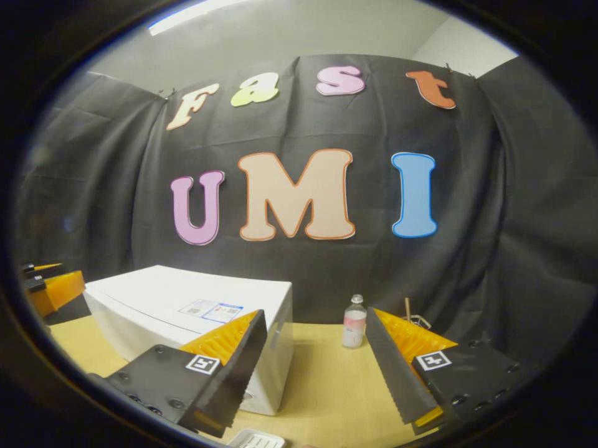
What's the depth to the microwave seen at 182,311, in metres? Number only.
0.255

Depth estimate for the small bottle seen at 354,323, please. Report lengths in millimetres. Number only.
446

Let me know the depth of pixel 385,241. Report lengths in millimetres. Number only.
547

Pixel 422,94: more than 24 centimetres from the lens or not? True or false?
true

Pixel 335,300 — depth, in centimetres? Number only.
59.0

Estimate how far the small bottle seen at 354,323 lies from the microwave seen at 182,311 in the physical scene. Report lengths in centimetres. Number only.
40.8

